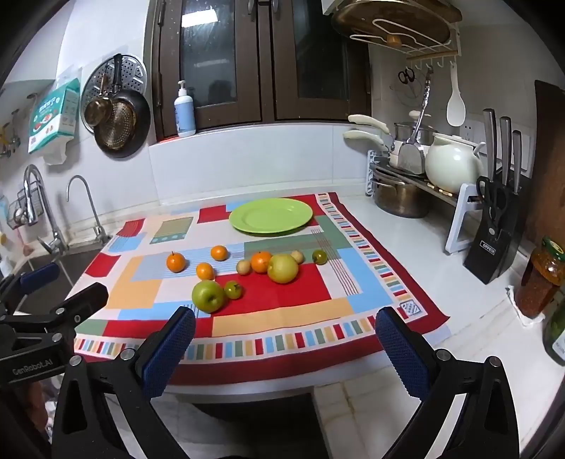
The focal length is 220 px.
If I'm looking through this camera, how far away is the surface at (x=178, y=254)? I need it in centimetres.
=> approx. 39.4 cm
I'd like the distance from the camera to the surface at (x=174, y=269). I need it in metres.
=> approx. 0.386 m
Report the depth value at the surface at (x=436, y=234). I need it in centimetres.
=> approx. 48.4 cm
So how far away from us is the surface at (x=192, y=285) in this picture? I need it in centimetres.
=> approx. 36.6 cm
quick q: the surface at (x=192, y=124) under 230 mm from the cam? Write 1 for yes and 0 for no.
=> 0
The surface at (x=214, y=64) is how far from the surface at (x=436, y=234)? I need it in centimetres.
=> approx. 85.2 cm
